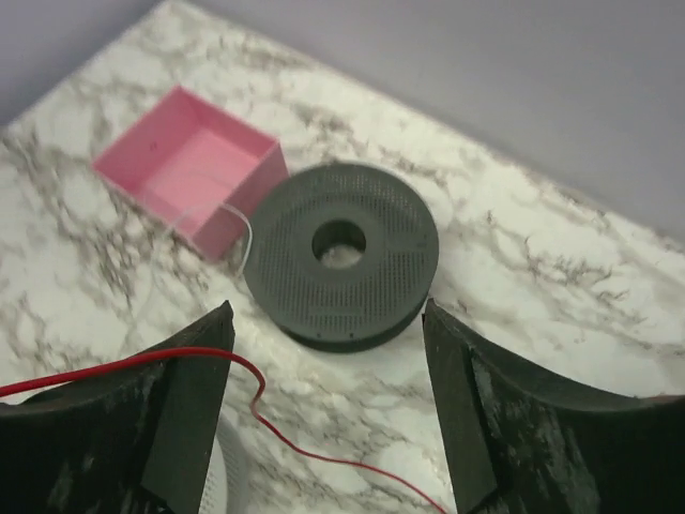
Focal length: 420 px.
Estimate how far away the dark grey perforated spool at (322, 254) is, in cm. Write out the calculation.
Actual size ~ 18.6 cm
Opposite edges: (252, 247), (436, 267)
Apparent size = sqrt((436 - 252)**2 + (267 - 247)**2) = 185 px
Depth = focal length * actual size / apparent size = 420 * 18.6 / 185 = 42.2 cm
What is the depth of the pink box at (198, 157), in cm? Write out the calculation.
Actual size ~ 15.9 cm
Opposite edges: (154, 216), (231, 115)
Apparent size = sqrt((231 - 154)**2 + (216 - 115)**2) = 127 px
Depth = focal length * actual size / apparent size = 420 * 15.9 / 127 = 52.6 cm
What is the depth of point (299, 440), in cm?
41.6
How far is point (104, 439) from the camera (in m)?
0.070
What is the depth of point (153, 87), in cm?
62.7
